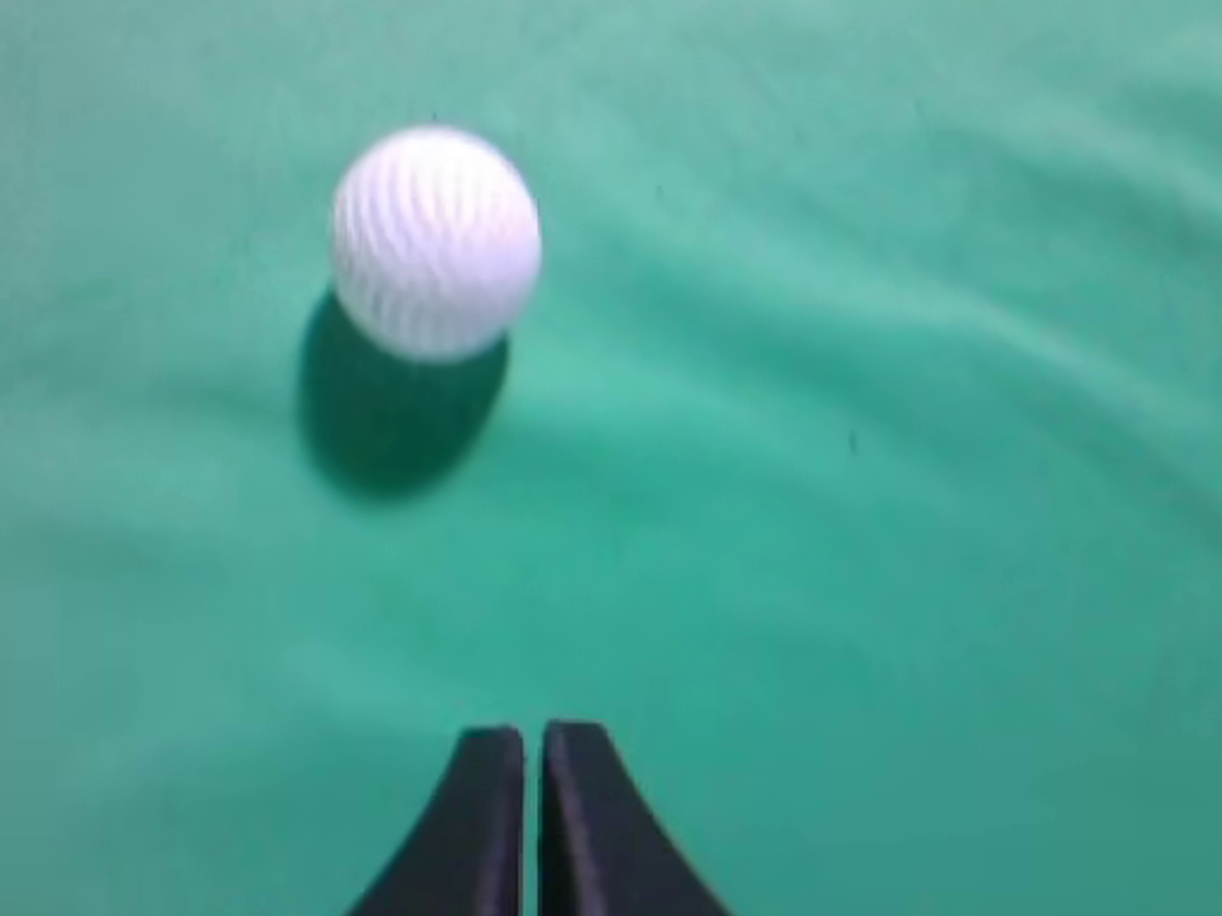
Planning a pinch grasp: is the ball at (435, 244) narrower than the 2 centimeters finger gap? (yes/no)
no
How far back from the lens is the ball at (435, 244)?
0.21 meters
